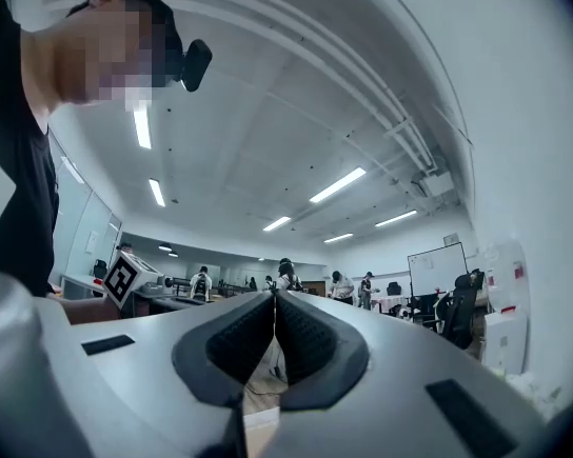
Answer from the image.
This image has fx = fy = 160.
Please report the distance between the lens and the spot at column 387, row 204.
Approximately 451.2 centimeters
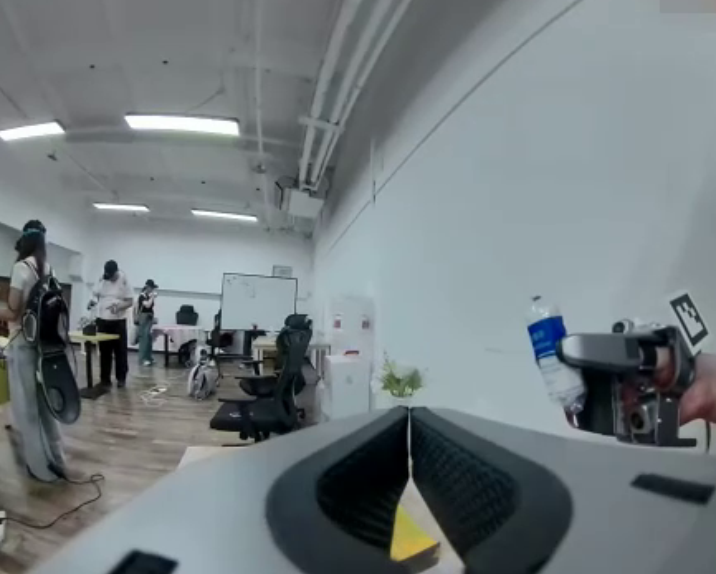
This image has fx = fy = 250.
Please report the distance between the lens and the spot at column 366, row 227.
Approximately 218.1 centimeters
